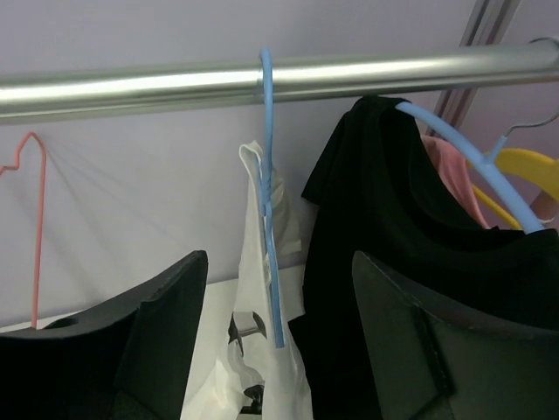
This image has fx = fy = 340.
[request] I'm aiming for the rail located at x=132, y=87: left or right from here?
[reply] Left
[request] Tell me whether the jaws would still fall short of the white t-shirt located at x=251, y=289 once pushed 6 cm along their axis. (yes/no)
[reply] Yes
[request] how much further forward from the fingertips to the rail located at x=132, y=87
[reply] Approx. 4.9 cm
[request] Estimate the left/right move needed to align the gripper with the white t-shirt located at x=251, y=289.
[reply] Left: 3.4 cm
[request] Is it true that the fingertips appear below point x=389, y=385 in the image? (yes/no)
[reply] No
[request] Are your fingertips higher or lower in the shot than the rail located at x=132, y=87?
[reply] Lower
